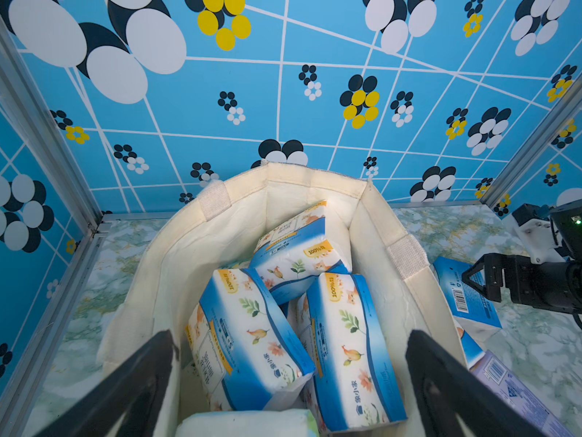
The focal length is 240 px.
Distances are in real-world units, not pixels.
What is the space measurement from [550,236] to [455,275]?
185 millimetres

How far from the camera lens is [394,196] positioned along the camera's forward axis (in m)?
0.789

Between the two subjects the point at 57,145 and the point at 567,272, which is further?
the point at 57,145

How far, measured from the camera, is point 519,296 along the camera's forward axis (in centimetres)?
36.0

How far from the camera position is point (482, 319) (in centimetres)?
47.2

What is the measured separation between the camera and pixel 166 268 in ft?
0.842

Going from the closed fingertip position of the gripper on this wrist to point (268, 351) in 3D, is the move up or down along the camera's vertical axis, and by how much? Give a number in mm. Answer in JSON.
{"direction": "down", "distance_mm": 71}

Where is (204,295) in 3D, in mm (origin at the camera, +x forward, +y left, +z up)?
(284, 100, -82)

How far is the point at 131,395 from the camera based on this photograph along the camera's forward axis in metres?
0.075

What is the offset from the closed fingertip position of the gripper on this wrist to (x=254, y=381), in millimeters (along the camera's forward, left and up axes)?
(119, 29, -85)

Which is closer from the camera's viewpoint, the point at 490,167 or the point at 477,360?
the point at 477,360

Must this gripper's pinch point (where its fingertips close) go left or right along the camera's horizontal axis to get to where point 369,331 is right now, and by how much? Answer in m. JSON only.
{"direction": "right", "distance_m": 0.086}

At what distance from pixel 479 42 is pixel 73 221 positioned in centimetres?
95.9

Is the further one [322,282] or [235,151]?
[235,151]

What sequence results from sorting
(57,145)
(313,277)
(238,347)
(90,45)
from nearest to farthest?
(238,347) < (313,277) < (90,45) < (57,145)

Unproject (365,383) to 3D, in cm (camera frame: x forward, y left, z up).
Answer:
(23.7, -6.9, -14.3)

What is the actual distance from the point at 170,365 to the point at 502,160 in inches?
39.49

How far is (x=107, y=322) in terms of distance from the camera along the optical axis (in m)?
0.430

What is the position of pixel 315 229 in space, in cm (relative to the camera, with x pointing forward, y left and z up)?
(30.5, -3.0, -1.2)

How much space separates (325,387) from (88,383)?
37.0 centimetres

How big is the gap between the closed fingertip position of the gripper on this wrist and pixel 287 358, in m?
0.159

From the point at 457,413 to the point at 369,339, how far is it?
0.675 feet

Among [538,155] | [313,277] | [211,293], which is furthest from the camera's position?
[538,155]

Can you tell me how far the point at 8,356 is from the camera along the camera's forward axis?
1.292 ft

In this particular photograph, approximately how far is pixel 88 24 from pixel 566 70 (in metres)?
1.026

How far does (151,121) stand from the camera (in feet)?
1.592

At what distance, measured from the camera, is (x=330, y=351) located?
0.825ft
